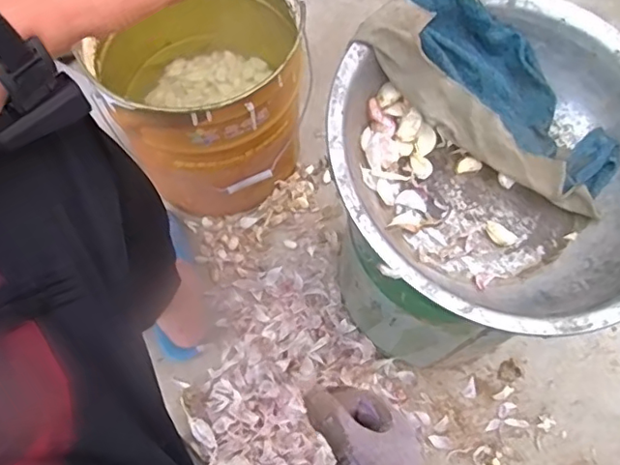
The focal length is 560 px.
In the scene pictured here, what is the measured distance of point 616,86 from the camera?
592 millimetres

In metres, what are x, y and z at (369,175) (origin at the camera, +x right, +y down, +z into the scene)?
(0.061, -0.059, 0.581)

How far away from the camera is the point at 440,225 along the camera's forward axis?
585mm

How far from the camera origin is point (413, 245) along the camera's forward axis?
0.575 m

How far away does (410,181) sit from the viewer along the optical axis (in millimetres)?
596

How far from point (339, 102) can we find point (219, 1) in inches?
21.16

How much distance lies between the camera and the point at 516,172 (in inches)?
23.38

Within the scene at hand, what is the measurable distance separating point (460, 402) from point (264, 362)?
31.5cm

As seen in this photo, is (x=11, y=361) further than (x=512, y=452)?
No

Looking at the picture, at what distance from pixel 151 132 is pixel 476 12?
16.58 inches

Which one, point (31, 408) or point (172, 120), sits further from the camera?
point (172, 120)

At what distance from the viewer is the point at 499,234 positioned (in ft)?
1.906

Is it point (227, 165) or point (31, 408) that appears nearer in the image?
point (31, 408)

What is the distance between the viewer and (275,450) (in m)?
0.827

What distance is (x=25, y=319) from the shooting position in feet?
1.362

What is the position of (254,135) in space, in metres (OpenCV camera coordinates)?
(-0.077, -0.133, 0.772)

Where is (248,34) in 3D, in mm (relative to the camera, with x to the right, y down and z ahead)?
(-109, -344, 980)

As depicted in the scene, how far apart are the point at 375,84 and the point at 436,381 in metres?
0.514

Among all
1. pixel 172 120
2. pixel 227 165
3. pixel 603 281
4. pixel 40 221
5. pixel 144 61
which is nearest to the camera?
pixel 40 221

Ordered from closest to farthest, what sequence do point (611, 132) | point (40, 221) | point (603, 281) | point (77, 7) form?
point (77, 7) < point (40, 221) < point (603, 281) < point (611, 132)

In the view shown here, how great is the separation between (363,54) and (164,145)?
1.116 ft

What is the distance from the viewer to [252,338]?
0.897m

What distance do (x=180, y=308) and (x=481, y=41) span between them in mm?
588
